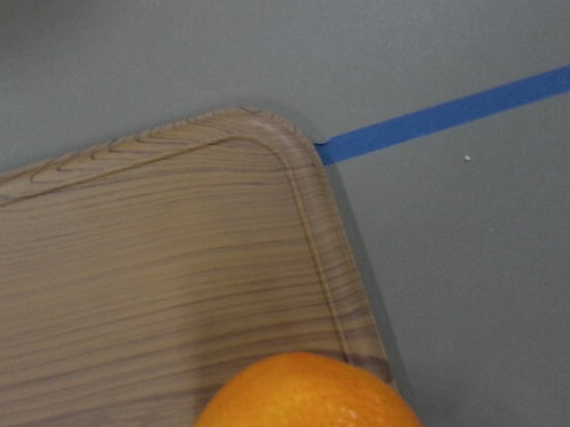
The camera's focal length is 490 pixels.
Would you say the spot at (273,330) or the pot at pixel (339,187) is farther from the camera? Not in this picture
How far away from the viewer does the orange at pixel (308,410) sit? 12 cm
Say the depth of the spot at (124,426). 16 cm
So how far is the spot at (264,263) from the spot at (385,275)? 4 cm
